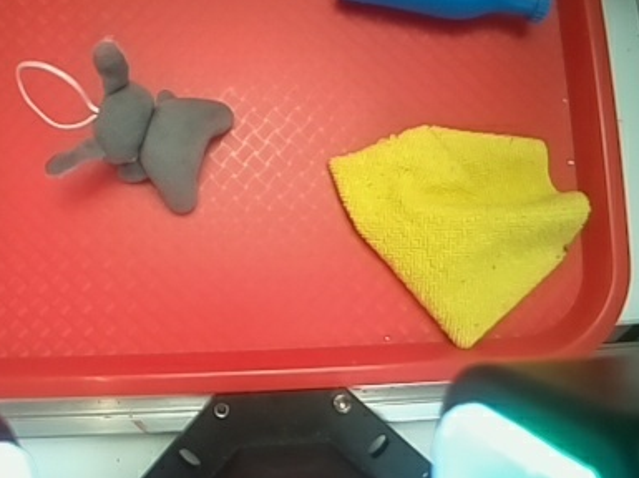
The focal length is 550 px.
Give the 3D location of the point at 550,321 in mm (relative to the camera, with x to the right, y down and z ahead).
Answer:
(126, 45, 312)

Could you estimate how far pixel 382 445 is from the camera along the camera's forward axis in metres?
0.27

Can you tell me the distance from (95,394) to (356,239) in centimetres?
15.8

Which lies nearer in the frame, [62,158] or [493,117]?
[62,158]

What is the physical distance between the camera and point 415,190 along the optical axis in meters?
0.29

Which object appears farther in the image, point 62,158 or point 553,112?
point 553,112

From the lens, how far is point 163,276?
283 mm

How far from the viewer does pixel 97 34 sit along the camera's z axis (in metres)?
0.29

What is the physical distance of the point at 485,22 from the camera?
12.64 inches

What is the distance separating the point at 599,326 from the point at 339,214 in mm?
150

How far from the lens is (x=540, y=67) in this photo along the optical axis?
32.4 centimetres

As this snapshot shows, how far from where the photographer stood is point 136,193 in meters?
0.28

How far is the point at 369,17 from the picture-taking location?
12.24 inches

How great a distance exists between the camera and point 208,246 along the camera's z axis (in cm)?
28.7

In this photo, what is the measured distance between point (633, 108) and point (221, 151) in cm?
24.4

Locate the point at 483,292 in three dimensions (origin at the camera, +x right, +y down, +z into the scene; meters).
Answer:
(0.084, 0.027, 0.289)

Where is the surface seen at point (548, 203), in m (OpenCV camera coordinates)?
(0.112, -0.017, 0.281)

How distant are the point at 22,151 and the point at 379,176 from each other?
0.19m

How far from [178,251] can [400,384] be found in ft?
0.45

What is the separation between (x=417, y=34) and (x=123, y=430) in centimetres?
27.0
